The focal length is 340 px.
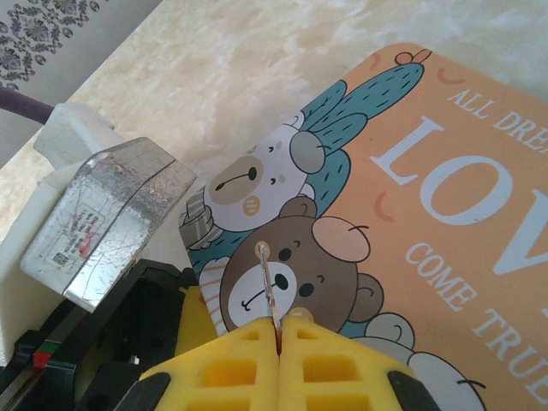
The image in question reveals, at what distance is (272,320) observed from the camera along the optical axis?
88mm

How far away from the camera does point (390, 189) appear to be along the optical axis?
0.116 m

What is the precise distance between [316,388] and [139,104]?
1.295 ft

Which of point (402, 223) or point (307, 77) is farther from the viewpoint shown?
point (307, 77)

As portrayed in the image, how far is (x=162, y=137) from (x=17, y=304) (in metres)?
0.254

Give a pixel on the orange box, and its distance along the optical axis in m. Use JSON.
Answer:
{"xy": [445, 215], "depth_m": 0.104}

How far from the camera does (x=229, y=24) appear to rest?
38.2 cm

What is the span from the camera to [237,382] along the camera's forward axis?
2.82 inches

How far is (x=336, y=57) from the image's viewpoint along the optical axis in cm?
27.1

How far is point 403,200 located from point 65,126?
0.115 meters

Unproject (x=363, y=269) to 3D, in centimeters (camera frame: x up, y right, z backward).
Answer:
(-1.9, 2.9, -10.8)

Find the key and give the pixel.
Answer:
(267, 283)

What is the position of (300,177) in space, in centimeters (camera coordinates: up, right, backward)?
(1.3, 1.0, -13.6)

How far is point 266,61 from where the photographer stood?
313 mm

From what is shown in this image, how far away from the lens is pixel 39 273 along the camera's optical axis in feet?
0.276

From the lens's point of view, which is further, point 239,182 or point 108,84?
point 108,84

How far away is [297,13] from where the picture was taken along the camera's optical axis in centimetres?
33.0

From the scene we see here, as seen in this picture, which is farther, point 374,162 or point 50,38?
point 50,38

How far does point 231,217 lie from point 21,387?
3.33 inches
